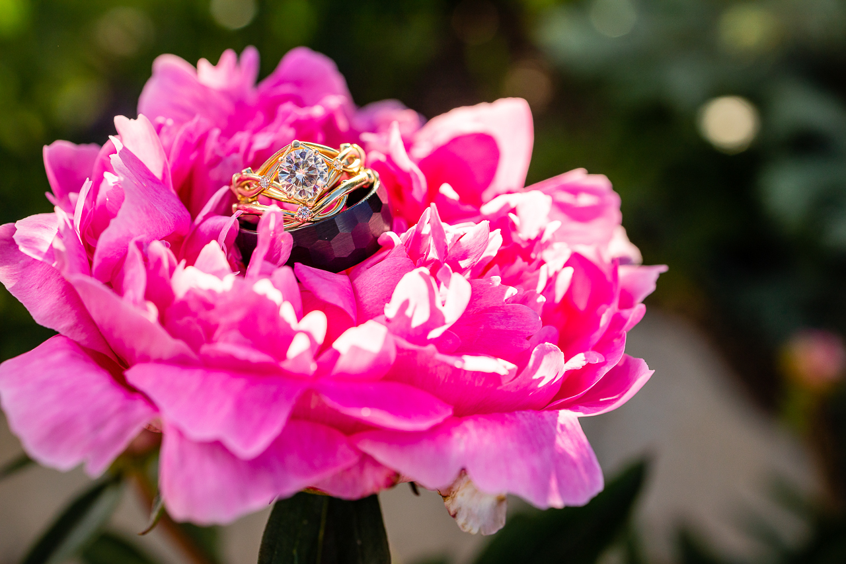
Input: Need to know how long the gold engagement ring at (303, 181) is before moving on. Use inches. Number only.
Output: 0.8
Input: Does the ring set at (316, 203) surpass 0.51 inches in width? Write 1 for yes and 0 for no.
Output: 1
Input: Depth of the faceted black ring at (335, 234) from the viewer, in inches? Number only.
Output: 4.6
